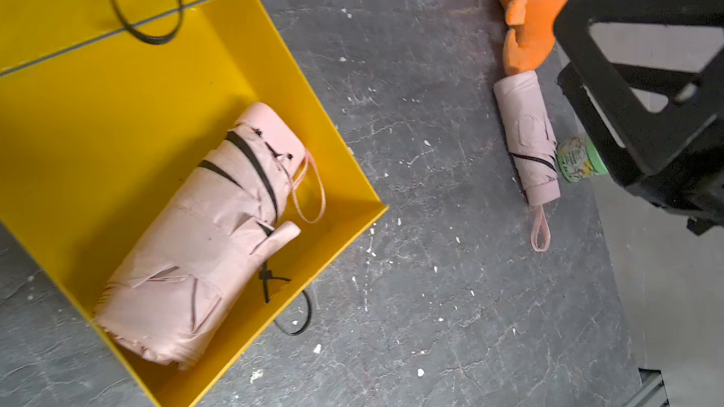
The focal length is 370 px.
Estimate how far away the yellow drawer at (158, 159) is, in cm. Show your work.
True span ≈ 19.4 cm
Endpoints: (40, 265), (285, 46)
Span in the image = √((285 − 40)² + (265 − 46)²) = 329 px
Distance from the camera = focal length × true span ÷ span in the image = 370 × 19.4 ÷ 329 = 21.8 cm
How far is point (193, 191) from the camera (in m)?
0.216
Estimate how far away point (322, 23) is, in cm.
35.1
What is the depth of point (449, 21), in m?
0.467
